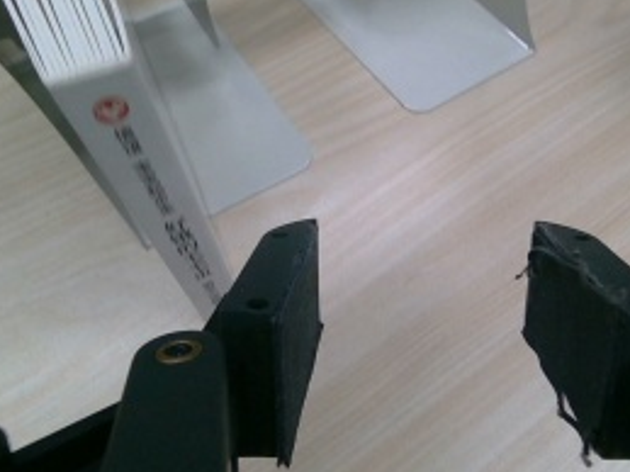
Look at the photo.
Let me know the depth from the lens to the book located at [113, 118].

11.2 cm

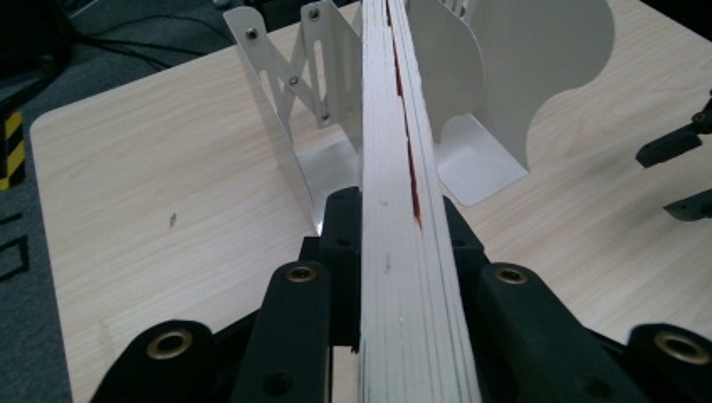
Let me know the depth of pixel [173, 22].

153.2 cm

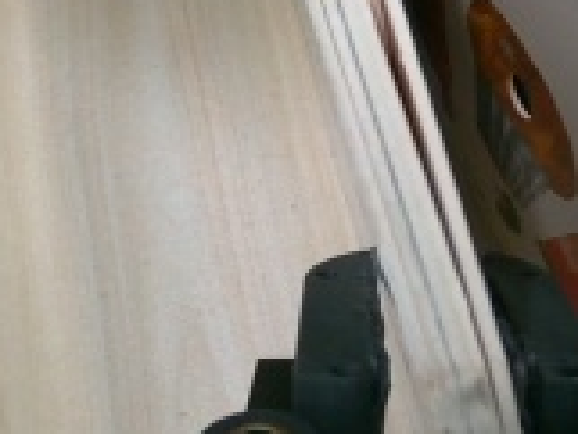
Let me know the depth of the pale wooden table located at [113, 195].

20.7 cm

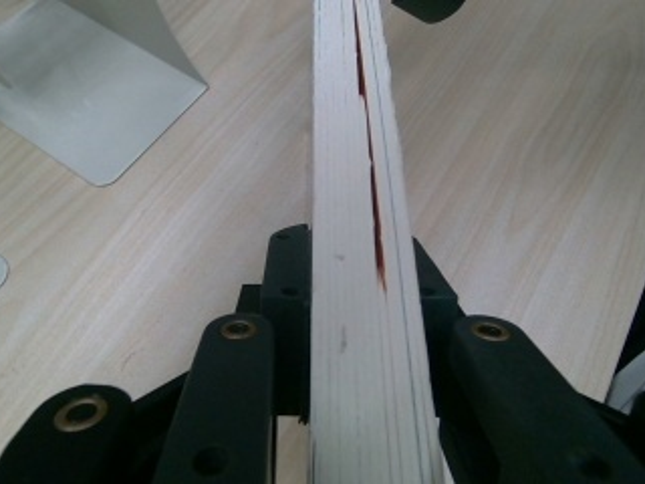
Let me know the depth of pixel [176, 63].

24.6 cm

